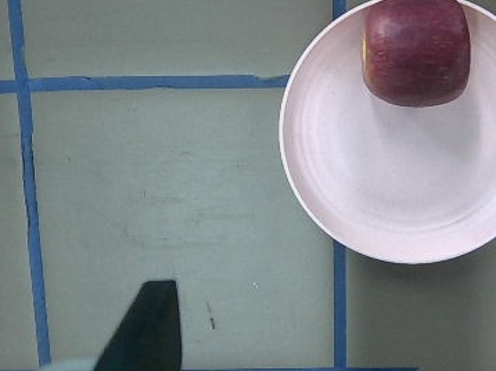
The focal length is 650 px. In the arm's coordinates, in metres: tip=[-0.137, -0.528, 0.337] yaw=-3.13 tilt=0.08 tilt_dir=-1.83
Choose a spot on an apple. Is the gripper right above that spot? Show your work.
Apple: at (417, 44)
Going straight down, the gripper lands at: (342, 131)
Gap right in the image ≈ 0.046 m
Gap up in the image ≈ 0.063 m
Image right, in the arm's axes = (cos(yaw), sin(yaw)) = (cos(-3.13), sin(-3.13)) = (-1.000, -0.012)
Image up, in the arm's axes = (-sin(yaw), cos(yaw)) = (0.012, -1.000)
Move = gap right · image right + gap up · image up = 0.046 · (-1.000, -0.012) + 0.063 · (0.012, -1.000) = (-0.045, -0.064) m
Goal = tip + move = (-0.137, -0.528) + (-0.045, -0.064) = (-0.182, -0.592) m
Length of the move = √((-0.045)² + (-0.064)²) = 0.078 m
Lined up (within 0.02 m)? 0.078 ≥ 0.02, so no
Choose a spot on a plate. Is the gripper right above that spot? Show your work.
Plate: at (412, 186)
Going straight down, the gripper lands at: (342, 131)
Gap right in the image ≈ 0.054 m
Gap up in the image ≈ -0.043 m
Image right, in the arm's axes = (cos(yaw), sin(yaw)) = (cos(-3.13), sin(-3.13)) = (-1.000, -0.012)
Image up, in the arm's axes = (-sin(yaw), cos(yaw)) = (0.012, -1.000)
Move = gap right · image right + gap up · image up = 0.054 · (-1.000, -0.012) + (-0.043) · (0.012, -1.000) = (-0.055, 0.042) m
Goal = tip + move = (-0.137, -0.528) + (-0.055, 0.042) = (-0.192, -0.486) m
Length of the move = √((-0.055)² + 0.042²) = 0.069 m
Lined up (within 0.02 m)? 0.069 ≥ 0.02, so no
